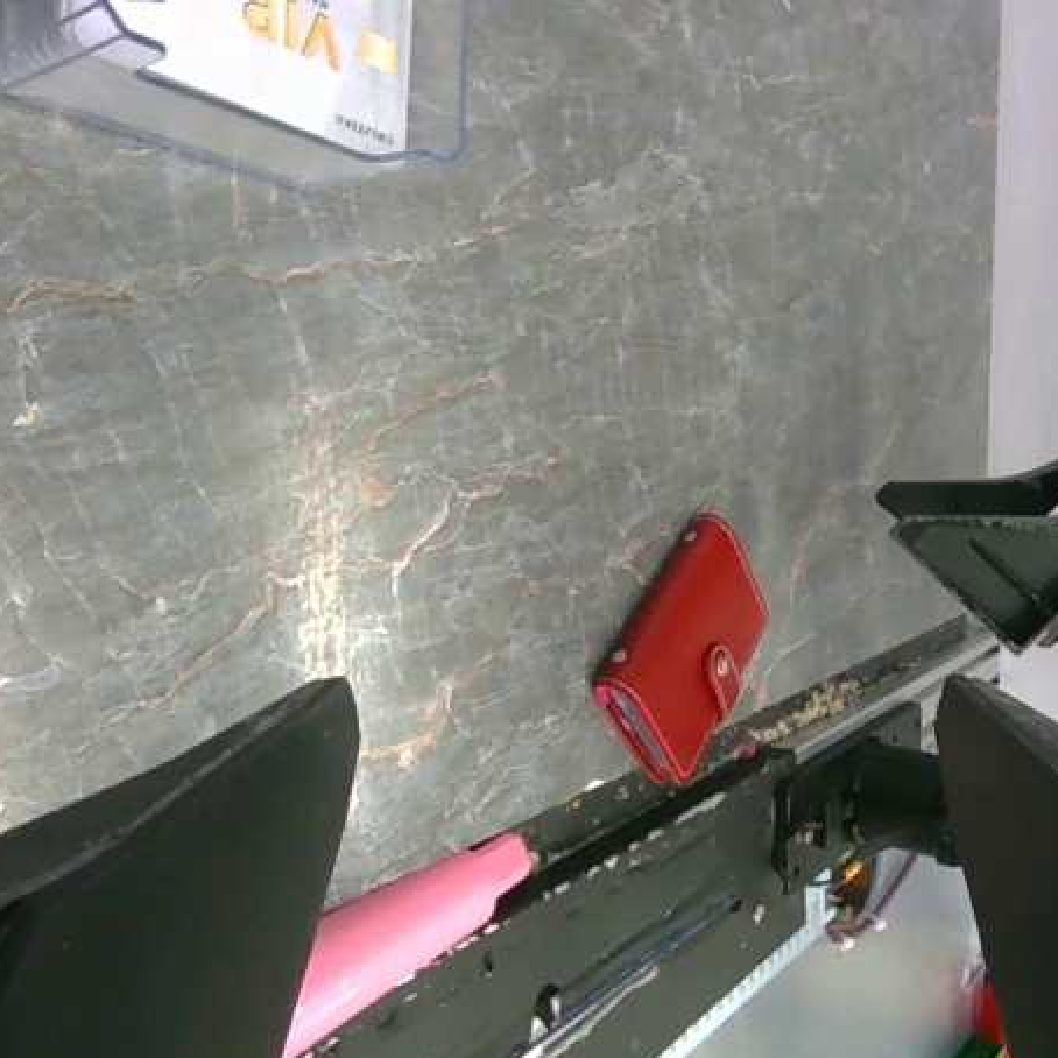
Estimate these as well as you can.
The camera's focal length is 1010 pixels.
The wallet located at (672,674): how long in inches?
4.3
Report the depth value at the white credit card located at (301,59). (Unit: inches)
9.7
